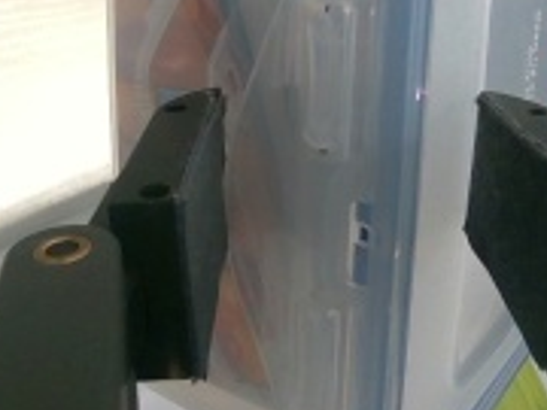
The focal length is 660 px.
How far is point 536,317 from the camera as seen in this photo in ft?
0.289

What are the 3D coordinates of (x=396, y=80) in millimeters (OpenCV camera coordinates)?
(19, -19, 99)

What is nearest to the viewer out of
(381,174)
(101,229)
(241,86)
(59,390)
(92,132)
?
(59,390)

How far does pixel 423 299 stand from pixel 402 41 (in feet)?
0.195

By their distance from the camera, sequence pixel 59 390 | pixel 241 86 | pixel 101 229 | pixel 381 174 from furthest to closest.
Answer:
pixel 241 86 > pixel 381 174 > pixel 101 229 > pixel 59 390

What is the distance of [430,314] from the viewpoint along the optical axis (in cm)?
14.3

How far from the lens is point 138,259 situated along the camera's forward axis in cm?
8.2

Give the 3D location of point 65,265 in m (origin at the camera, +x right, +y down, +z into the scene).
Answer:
(-0.022, 0.006, 0.073)

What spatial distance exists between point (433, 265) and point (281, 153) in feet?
0.134

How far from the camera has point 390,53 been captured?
0.098m

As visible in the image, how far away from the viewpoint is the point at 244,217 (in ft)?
0.446

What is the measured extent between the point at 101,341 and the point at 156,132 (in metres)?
0.043

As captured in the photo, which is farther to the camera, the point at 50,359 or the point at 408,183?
the point at 408,183

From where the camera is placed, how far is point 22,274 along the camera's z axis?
0.071m

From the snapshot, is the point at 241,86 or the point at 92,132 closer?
the point at 241,86

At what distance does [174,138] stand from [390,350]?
0.057 metres

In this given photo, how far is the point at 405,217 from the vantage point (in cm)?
10.9

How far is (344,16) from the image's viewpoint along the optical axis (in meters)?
0.100

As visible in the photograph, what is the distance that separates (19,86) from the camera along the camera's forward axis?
41.6cm

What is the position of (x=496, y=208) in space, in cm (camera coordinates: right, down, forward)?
(3.5, 0.0, 10.0)

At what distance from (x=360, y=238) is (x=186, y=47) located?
58 millimetres

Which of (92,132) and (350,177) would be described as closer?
(350,177)
